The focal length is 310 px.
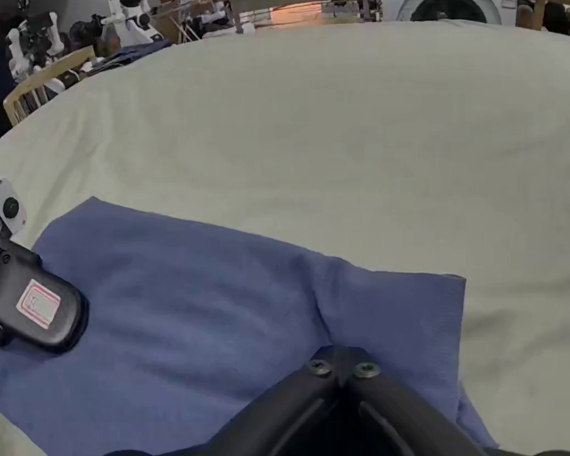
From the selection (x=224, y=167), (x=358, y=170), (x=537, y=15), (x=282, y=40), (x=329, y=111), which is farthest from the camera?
(x=537, y=15)

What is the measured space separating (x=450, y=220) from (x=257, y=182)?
0.130 m

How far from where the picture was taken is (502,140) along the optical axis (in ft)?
0.664

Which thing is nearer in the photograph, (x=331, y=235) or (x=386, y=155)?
(x=331, y=235)

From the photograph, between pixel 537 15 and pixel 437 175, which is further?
pixel 537 15

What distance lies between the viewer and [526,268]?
0.121 metres

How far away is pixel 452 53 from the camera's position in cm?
40.8

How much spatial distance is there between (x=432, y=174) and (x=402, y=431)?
0.168m

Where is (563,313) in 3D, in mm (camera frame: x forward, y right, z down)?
(100, 124, 42)

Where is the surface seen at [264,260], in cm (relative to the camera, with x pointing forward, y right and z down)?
(14.8, -1.0, 1.5)

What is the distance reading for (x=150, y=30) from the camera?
10.226 feet

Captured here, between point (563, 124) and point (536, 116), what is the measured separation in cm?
3.0

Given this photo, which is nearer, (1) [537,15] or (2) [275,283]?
(2) [275,283]

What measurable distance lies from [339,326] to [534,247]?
112mm

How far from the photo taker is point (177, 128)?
33.1cm

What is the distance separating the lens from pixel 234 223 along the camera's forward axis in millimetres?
191

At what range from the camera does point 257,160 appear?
242 millimetres

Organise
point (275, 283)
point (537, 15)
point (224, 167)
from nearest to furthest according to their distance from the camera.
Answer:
point (275, 283), point (224, 167), point (537, 15)

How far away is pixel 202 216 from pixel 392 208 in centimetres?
12.1

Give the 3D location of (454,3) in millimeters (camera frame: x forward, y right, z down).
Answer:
(925, 656, -933)

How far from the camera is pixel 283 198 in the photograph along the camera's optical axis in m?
0.200

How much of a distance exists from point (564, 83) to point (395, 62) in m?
0.256

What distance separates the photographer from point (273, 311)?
0.135 meters
